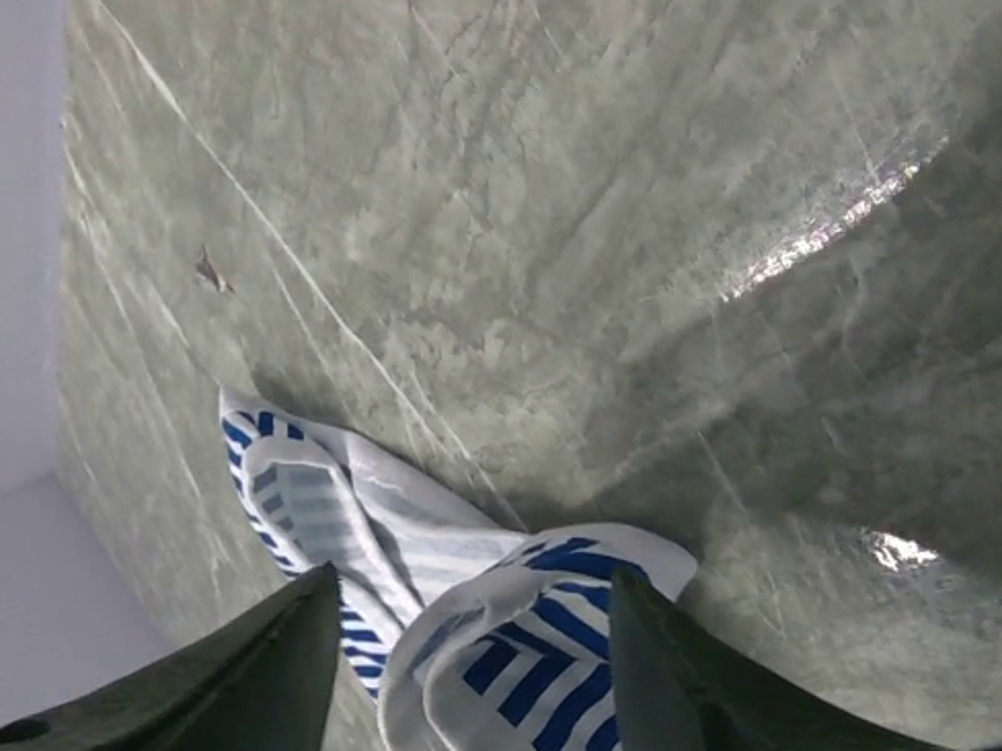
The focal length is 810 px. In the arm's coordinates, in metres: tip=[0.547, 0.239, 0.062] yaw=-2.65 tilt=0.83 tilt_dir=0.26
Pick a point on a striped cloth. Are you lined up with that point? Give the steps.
Striped cloth: at (327, 499)
Where the gripper would land if lowered straight down: (471, 586)
Offset right in the picture ≈ -0.106 m
Offset up in the picture ≈ -0.061 m, after correcting for the viewing angle (in raw pixels, the point is above the landing spot)
Picture right, in the arm's axes = (cos(yaw), sin(yaw)) = (cos(-2.65), sin(-2.65)) = (-0.882, -0.472)
Picture up, in the arm's axes = (-sin(yaw), cos(yaw)) = (0.472, -0.882)
Move = offset right * picture right + offset up * picture up = -0.106 * (-0.882, -0.472) + (-0.061) * (0.472, -0.882) = (0.065, 0.104) m
New position = tip + move = (0.547, 0.239) + (0.065, 0.104) = (0.612, 0.343) m
Distance to move = sqrt(0.065^2 + 0.104^2) = 0.123 m
Lined up (within 0.02 m)? 0.123 >= 0.02, so no
